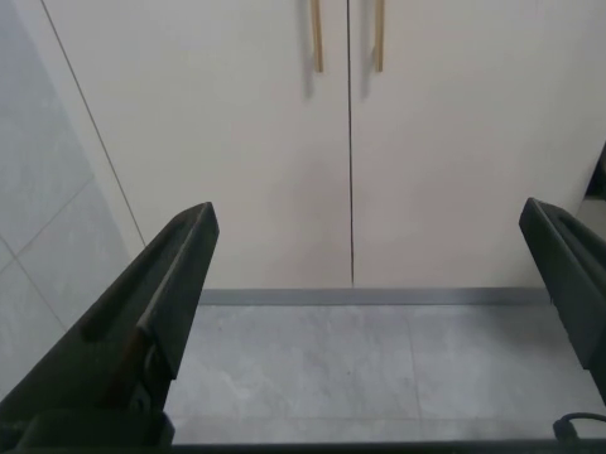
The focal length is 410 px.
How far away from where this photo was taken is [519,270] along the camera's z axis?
2.455 feet

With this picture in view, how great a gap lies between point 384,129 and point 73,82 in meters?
0.455

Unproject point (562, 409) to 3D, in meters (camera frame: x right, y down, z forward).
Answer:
(0.469, 0.330, 0.684)

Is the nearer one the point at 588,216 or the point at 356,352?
the point at 588,216

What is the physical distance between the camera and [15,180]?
0.557 m

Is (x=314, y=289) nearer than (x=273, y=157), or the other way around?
(x=273, y=157)

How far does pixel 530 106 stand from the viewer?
55.2 centimetres

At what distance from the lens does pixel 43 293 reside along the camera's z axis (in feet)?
1.967

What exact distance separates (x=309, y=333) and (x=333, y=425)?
0.688 ft

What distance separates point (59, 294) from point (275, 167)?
1.222ft

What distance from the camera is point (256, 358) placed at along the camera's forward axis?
851 mm

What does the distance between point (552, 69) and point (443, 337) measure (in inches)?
21.43

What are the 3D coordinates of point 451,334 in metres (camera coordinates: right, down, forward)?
(0.315, 0.228, 0.832)

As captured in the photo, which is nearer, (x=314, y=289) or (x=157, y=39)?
(x=157, y=39)

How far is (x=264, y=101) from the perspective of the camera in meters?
0.598

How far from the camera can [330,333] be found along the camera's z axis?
2.879 ft

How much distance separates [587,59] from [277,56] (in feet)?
1.360

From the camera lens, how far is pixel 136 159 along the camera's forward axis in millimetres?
686

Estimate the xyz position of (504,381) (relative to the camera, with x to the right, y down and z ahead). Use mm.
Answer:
(385, 295, 737)

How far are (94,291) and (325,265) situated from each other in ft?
1.313

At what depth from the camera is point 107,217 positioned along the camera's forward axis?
0.751 meters
